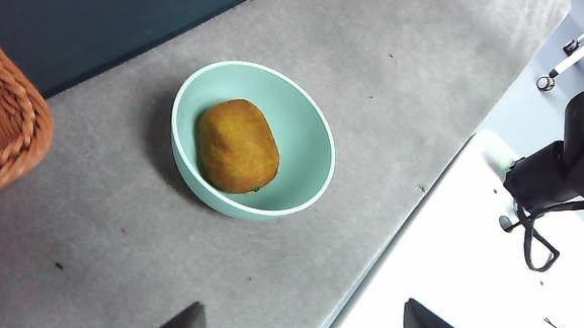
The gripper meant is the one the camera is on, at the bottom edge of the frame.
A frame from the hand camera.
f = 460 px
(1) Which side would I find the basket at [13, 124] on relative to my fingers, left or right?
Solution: left
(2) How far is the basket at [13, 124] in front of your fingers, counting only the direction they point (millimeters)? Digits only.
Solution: 140
